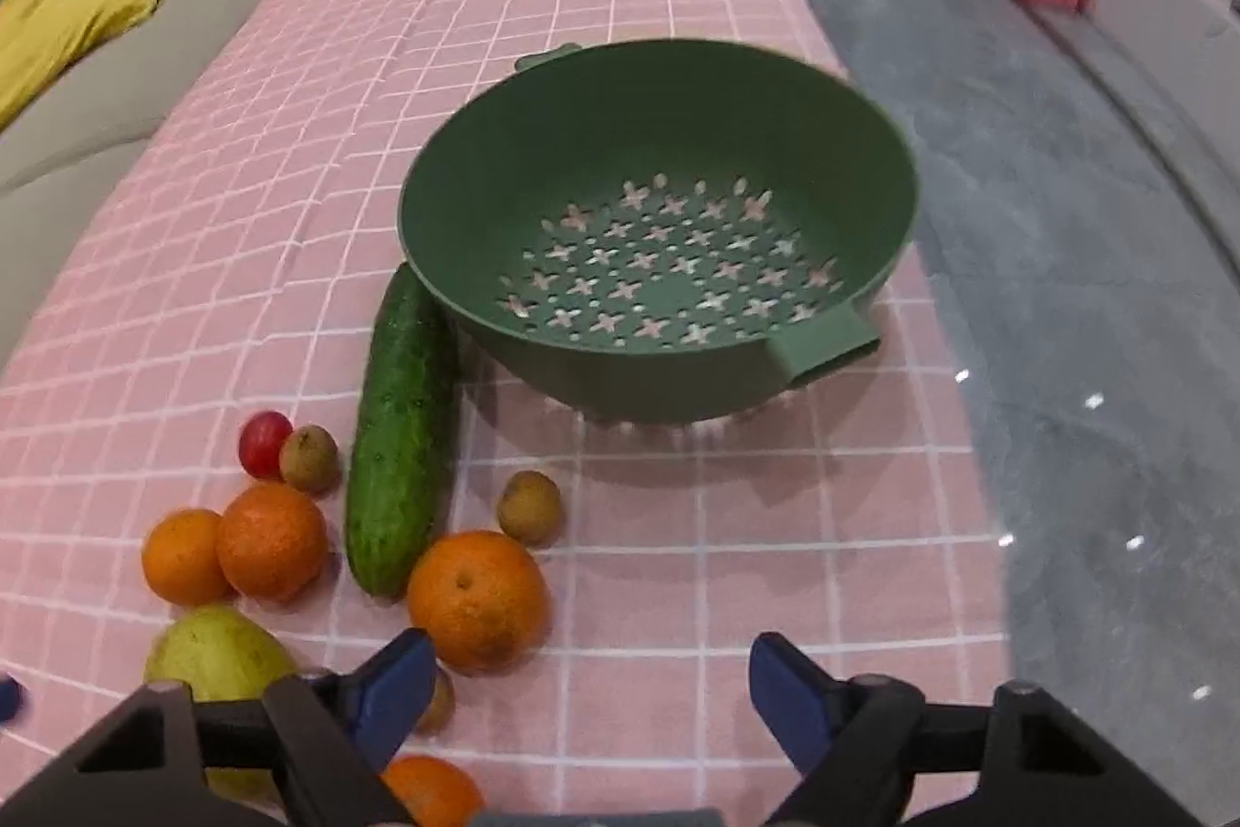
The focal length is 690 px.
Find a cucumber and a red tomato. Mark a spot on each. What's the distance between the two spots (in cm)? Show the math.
Cucumber: at (399, 486), depth ≈ 24.3 cm
Red tomato: at (266, 433), depth ≈ 27.7 cm
Gap in the image plane ≈ 7.7 cm
Depth gap = 27.7 - 24.3 = 3.4 cm
Total distance = sqrt(gap in the image plane^2 + depth gap^2) = sqrt(7.7^2 + 3.4^2) = 8.4 cm
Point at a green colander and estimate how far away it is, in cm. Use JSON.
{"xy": [667, 231], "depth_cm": 32.5}
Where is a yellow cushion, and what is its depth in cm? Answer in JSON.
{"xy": [109, 0], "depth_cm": 73.6}
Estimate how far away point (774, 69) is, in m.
0.263
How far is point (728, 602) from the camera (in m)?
0.238
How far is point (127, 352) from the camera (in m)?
0.357
